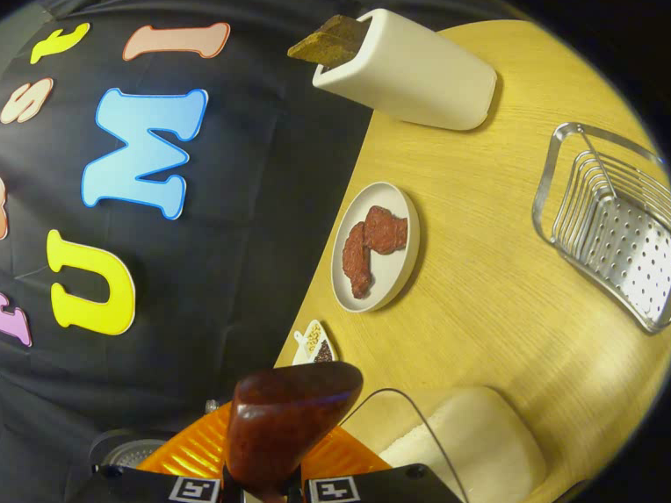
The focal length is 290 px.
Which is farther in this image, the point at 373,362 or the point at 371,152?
the point at 371,152

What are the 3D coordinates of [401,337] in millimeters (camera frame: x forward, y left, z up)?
(341, -90, -121)

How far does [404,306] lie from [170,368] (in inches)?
27.14

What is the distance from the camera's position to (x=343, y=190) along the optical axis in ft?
2.155

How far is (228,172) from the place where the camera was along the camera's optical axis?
1.872ft

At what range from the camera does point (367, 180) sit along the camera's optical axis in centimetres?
53.9

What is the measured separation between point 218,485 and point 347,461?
0.162ft

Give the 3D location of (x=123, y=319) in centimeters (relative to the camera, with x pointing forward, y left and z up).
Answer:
(56.2, 55.1, -19.7)

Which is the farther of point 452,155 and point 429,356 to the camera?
point 452,155

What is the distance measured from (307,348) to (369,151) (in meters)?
0.485

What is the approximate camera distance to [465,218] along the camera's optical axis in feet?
0.985

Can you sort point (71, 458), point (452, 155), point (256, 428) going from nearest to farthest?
1. point (256, 428)
2. point (452, 155)
3. point (71, 458)

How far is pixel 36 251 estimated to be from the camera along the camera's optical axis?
1.442ft

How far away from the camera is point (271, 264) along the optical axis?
0.657m

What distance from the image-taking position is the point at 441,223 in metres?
0.335

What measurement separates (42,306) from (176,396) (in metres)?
0.547

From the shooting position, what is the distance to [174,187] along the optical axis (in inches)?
21.33

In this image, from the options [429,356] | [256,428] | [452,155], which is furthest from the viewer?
[452,155]

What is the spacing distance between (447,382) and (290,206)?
1.698ft

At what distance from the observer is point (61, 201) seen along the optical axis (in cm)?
44.8

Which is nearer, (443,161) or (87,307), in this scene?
(443,161)

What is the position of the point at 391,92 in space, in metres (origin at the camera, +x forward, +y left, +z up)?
(0.251, -0.071, 0.190)

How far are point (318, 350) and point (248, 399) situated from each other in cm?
48.5
